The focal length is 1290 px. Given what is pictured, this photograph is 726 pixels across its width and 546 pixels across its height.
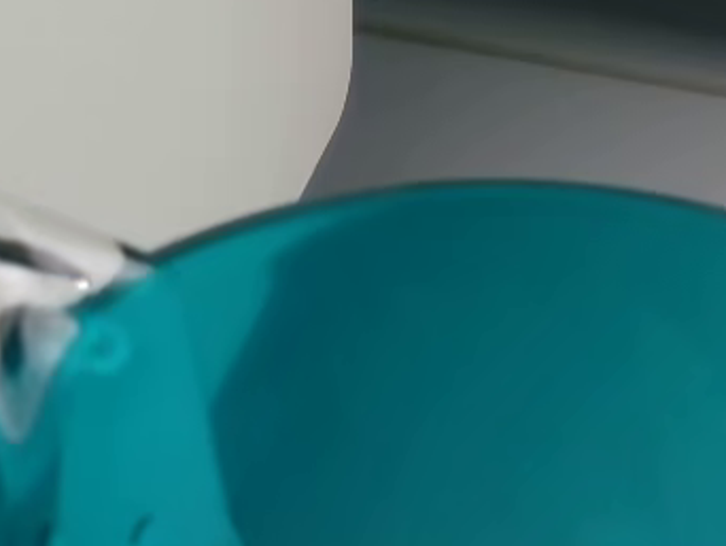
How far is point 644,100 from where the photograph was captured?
0.659 m

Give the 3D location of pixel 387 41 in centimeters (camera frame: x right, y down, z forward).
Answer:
(1.3, -12.2, 68.1)

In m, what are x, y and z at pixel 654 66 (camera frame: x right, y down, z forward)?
(0.157, -0.111, 0.690)

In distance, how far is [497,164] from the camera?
633 millimetres

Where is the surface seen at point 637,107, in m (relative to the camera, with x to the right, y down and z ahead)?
(0.141, -0.085, 0.657)

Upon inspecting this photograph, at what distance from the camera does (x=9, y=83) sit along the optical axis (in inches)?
12.32

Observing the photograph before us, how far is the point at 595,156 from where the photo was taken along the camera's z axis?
25.09 inches

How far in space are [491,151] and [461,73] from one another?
0.180 ft

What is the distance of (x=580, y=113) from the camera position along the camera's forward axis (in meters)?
0.653

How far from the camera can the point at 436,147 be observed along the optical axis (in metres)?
0.639

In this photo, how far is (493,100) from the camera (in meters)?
0.657

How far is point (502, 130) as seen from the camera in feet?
2.119

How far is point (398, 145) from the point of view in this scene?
639mm
